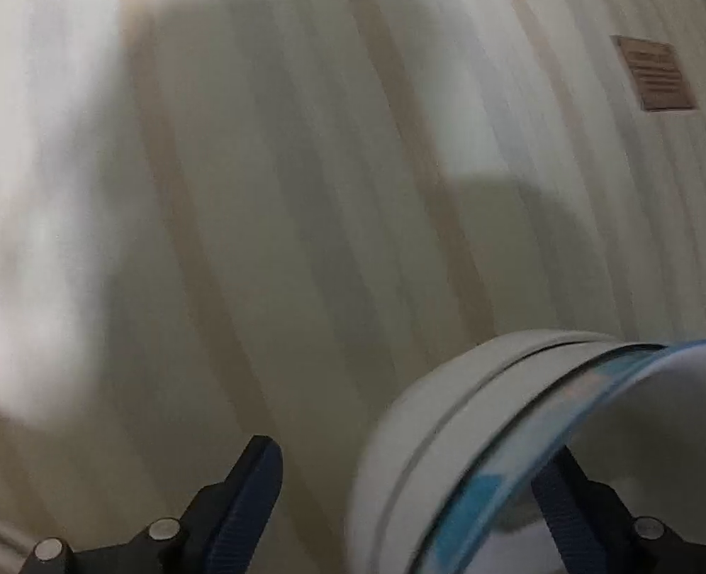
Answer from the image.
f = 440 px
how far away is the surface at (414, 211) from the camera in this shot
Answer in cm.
15.1 centimetres
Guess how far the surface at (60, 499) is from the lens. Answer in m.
0.113 metres
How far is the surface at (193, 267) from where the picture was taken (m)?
0.130 metres
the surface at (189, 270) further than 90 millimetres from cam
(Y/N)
Y
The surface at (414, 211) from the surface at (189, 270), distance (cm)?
7.9 centimetres
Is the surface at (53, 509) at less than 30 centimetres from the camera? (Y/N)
Y
